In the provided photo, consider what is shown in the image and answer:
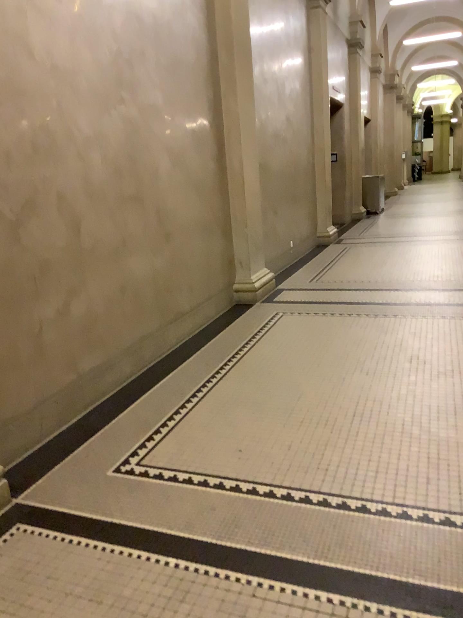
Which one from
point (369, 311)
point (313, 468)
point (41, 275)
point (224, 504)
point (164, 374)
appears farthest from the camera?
point (369, 311)

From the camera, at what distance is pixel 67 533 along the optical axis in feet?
6.91

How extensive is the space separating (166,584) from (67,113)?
256 cm

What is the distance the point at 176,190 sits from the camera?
4352 millimetres

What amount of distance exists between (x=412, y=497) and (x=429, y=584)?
48 centimetres

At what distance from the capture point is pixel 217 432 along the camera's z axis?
2838mm

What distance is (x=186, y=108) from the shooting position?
452 centimetres

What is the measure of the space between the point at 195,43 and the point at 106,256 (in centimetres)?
248

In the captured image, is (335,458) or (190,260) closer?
(335,458)

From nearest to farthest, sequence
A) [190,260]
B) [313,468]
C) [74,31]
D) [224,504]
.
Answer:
[224,504] < [313,468] < [74,31] < [190,260]

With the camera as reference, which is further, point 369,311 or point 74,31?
point 369,311

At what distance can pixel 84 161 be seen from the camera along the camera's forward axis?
320 cm

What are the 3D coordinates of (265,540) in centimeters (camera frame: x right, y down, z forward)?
(13, 91, 195)

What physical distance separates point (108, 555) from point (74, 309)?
5.24 feet

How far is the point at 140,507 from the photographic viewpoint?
2229 mm

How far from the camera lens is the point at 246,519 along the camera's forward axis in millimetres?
2090

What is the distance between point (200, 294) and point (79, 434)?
2.15 m

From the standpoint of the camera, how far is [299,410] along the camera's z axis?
3.01 meters

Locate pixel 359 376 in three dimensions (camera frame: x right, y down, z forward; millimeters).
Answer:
(862, 497, 3426)

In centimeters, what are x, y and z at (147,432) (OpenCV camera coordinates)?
(-47, 74, 291)

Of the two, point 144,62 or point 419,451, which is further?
point 144,62

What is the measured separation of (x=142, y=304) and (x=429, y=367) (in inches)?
82.9

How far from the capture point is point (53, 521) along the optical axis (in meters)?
2.19
